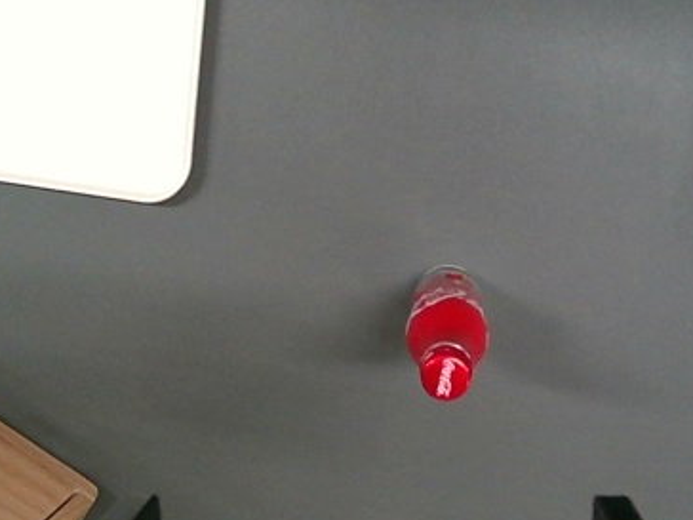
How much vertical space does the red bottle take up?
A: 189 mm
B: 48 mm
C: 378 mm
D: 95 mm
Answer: A: 189 mm
